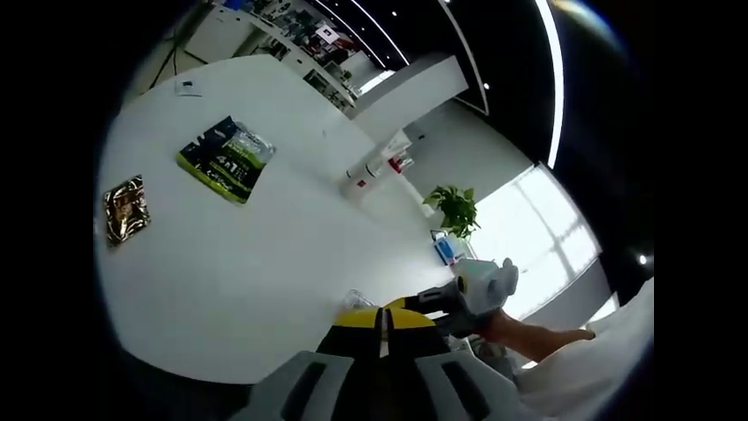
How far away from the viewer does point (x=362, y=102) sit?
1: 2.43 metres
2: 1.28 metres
1
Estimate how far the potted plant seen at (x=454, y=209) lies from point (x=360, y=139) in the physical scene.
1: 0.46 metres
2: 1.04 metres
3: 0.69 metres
3
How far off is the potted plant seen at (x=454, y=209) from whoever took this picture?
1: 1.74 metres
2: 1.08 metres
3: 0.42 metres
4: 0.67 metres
2
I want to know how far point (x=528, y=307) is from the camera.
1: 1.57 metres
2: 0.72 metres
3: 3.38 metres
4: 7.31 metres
1
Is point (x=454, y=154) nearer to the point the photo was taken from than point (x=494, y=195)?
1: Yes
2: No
2
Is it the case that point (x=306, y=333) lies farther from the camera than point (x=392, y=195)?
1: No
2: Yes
1
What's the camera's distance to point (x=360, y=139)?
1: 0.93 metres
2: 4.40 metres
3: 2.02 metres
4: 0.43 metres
1
